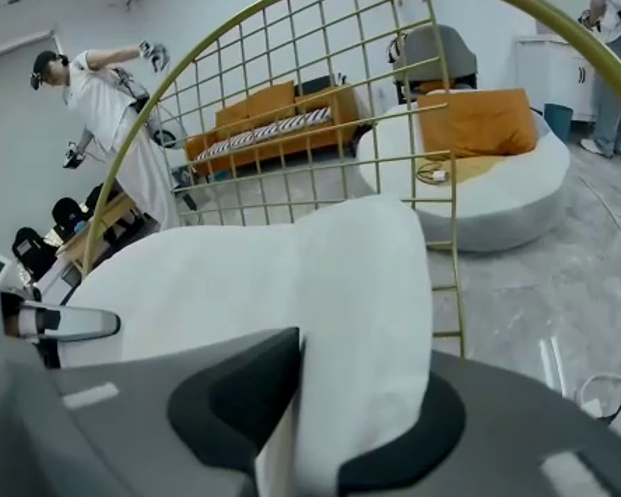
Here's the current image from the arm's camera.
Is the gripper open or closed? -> The gripper is partly open, with a gap between its two dark-tipped jaws.
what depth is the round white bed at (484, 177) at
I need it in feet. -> 1.9 feet
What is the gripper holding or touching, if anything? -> It appears to be touching a soft, white, cloth-like item between its jaws.
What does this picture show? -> A tilted view of a bright room shows a gripper at a soft white item in front of a gold wire grid, with an orange sofa, a rounded white seat and a person in white behind it.
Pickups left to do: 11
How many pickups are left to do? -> 11 pickups
